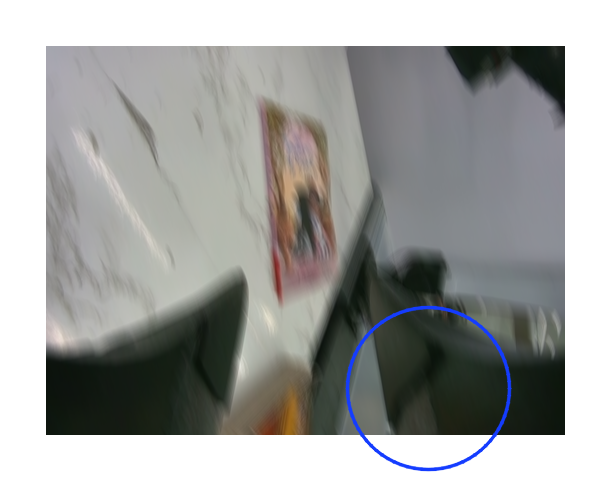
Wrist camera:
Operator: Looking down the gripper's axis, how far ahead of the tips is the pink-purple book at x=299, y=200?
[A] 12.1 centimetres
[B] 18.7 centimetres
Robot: [B] 18.7 centimetres
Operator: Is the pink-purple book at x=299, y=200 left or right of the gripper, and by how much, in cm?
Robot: 1.0 centimetres left.
